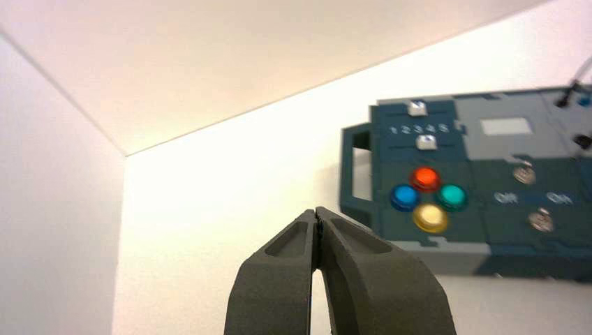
camera to pixel (556, 81) distance pls
Tell me briefly.
Answer:
The depth of pixel (556, 81) is 485 millimeters.
Pixel (532, 213) or pixel (225, 159), which one's closer? Tell me briefly.
Answer:
Of pixel (225, 159) and pixel (532, 213), the one in front from the camera's view is pixel (532, 213).
Say the depth of pixel (231, 54). Tell me briefly.
Answer:
The distance between the lens and pixel (231, 54) is 512 millimeters.
Does pixel (65, 89) sit beyond the 700 millimeters mark from the camera?
Answer:
no
